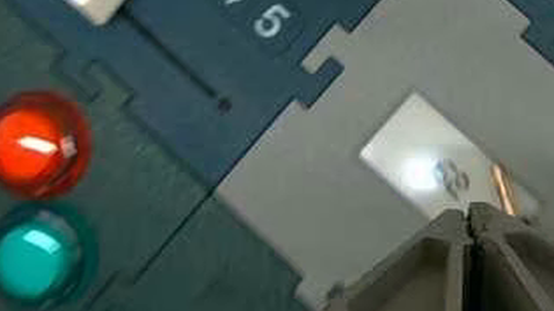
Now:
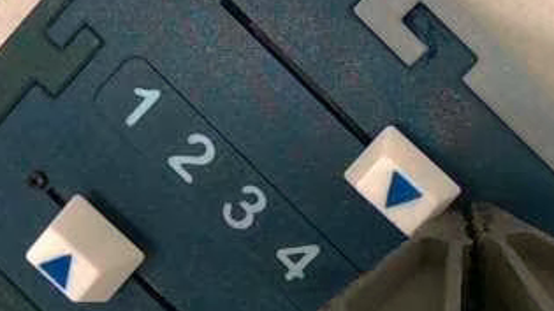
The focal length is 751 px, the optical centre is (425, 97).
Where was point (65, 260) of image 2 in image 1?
out of view
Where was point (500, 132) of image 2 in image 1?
out of view
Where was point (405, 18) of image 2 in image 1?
out of view
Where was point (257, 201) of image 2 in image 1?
out of view
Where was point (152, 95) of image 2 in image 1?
out of view
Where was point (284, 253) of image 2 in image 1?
out of view
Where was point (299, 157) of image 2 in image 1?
out of view
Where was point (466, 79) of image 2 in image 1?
out of view
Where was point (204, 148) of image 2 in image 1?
out of view
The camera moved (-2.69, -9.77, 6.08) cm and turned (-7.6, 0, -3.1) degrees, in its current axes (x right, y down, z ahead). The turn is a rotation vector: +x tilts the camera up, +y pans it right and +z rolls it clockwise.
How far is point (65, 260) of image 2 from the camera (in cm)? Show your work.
In image 1: out of view, so can't triangulate
Depth ≈ 14.2 cm
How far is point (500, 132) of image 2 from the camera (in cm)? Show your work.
In image 1: out of view, so can't triangulate
Depth ≈ 14.9 cm
